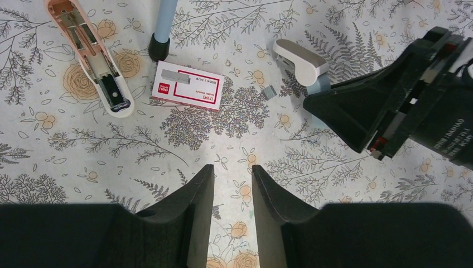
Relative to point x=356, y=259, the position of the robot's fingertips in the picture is higher.
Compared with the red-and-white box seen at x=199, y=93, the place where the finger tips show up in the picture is lower.
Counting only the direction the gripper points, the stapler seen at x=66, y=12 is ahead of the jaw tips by 4.2 inches.
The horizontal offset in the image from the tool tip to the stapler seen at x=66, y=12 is 5.0 inches left.
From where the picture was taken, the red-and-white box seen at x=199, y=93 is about 9.6 inches away.
